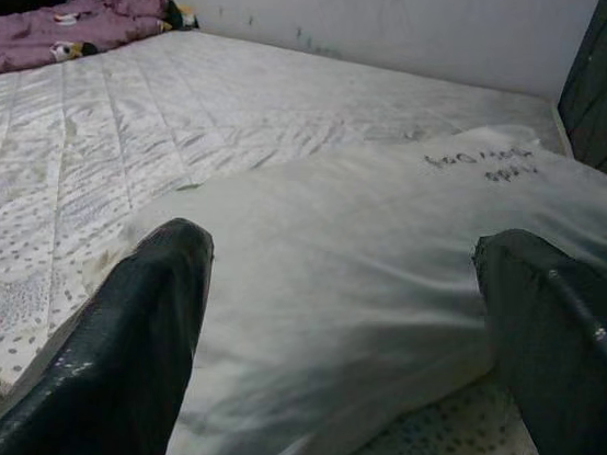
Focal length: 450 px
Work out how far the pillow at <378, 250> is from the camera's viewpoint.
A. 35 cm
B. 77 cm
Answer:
A
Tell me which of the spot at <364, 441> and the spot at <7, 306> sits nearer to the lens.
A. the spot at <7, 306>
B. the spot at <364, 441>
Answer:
B
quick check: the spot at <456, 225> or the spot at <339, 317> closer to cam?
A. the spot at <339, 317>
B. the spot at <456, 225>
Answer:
A
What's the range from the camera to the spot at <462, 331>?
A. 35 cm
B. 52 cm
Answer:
A
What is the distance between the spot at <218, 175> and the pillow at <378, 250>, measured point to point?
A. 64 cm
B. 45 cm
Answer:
B
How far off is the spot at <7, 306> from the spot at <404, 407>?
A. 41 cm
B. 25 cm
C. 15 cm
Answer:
A
